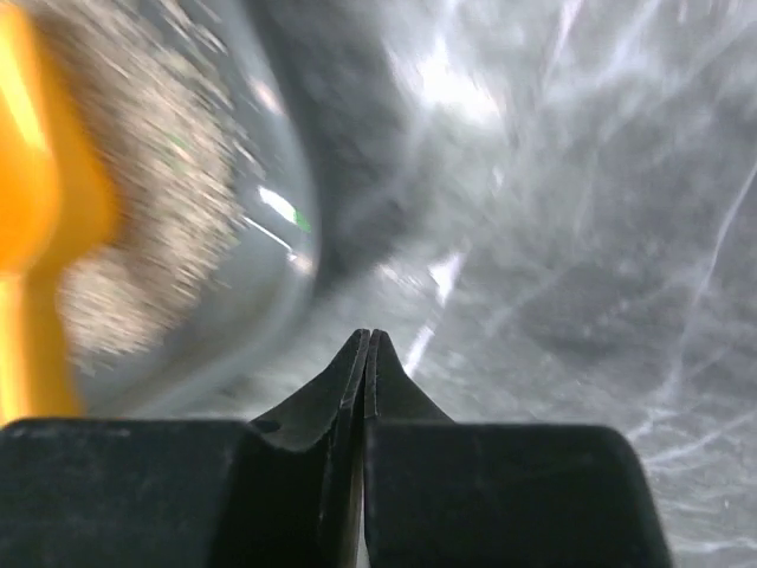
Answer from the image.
| the scoop at (59, 207) lateral side | Left. |
| fingertips to the scoop at (59, 207) along approach axis | 5.0 centimeters. |
